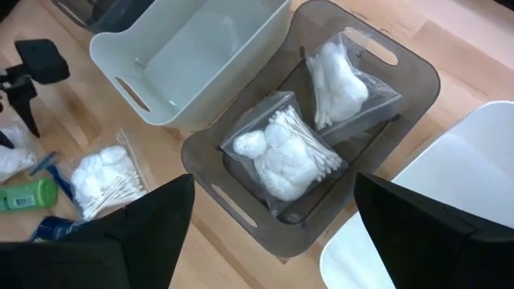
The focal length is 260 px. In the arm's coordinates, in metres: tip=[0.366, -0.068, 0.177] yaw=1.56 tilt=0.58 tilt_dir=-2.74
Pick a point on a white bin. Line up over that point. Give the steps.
White bin: at (482, 136)
Going straight down, the gripper lands at: (307, 188)
Error right in the picture ≈ 0.155 m
Error up in the picture ≈ 0.046 m
Picture right, in the arm's axes = (cos(yaw), sin(yaw)) = (cos(1.56), sin(1.56)) = (0.011, 1.000)
Picture up, in the arm's axes = (-sin(yaw), cos(yaw)) = (-1.000, 0.011)
Move = error right × picture right + error up × picture up = 0.155 × (0.011, 1.000) + 0.046 × (-1.000, 0.011) = (-0.044, 0.156) m
New position = tip + move = (0.366, -0.068) + (-0.044, 0.156) = (0.322, 0.088) m
Length of the move = √((-0.044)² + 0.156²) = 0.162 m
Lined up already (within 0.02 m)? 0.162 ≥ 0.02, so no
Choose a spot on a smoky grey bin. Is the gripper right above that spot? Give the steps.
Smoky grey bin: at (418, 76)
Going straight down, the gripper lands at: (307, 188)
Error right in the picture ≈ 0.094 m
Error up in the picture ≈ 0.089 m
Picture right, in the arm's axes = (cos(yaw), sin(yaw)) = (cos(1.56), sin(1.56)) = (0.011, 1.000)
Picture up, in the arm's axes = (-sin(yaw), cos(yaw)) = (-1.000, 0.011)
Move = error right × picture right + error up × picture up = 0.094 × (0.011, 1.000) + 0.089 × (-1.000, 0.011) = (-0.088, 0.095) m
New position = tip + move = (0.366, -0.068) + (-0.088, 0.095) = (0.278, 0.027) m
Length of the move = √((-0.088)² + 0.095²) = 0.129 m
Lined up (within 0.02 m)? 0.129 ≥ 0.02, so no
